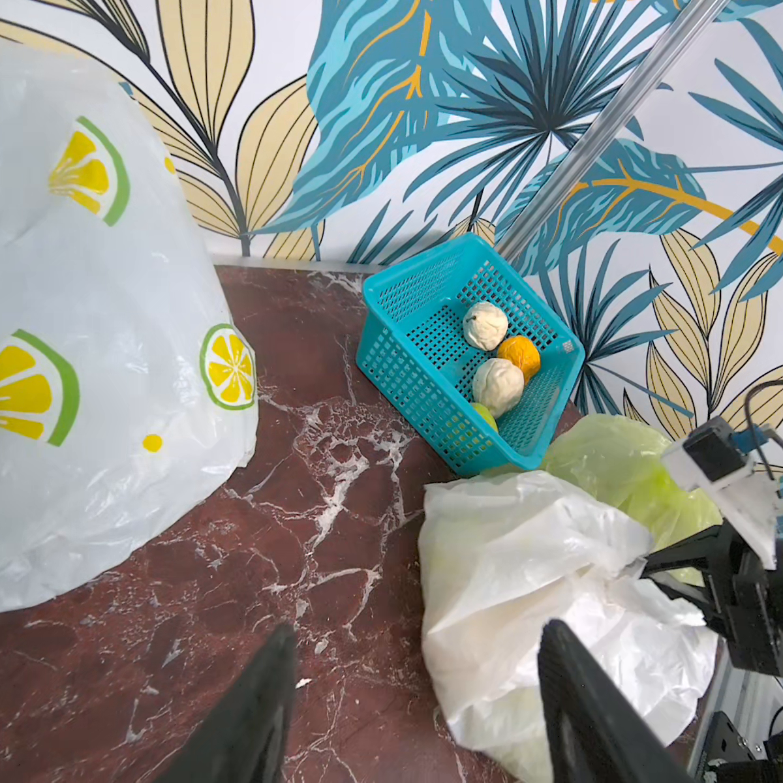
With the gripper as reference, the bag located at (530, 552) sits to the right.
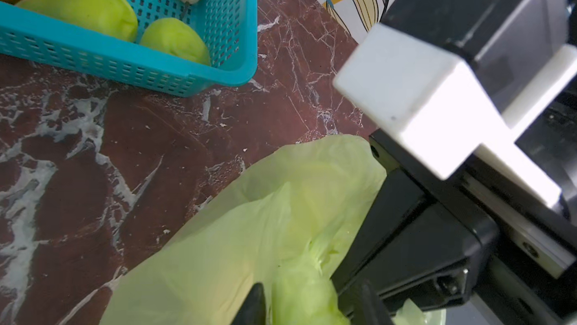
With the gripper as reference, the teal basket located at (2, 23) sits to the left.
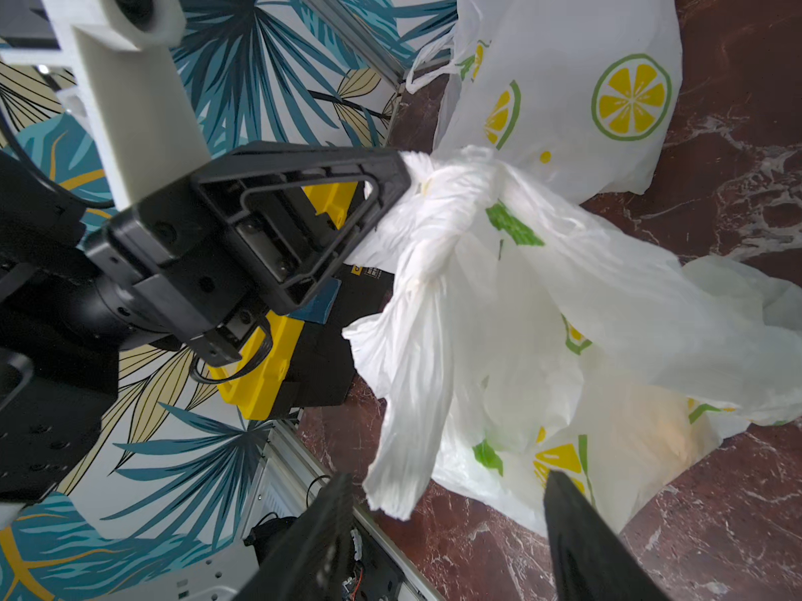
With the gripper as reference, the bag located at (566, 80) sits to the right.
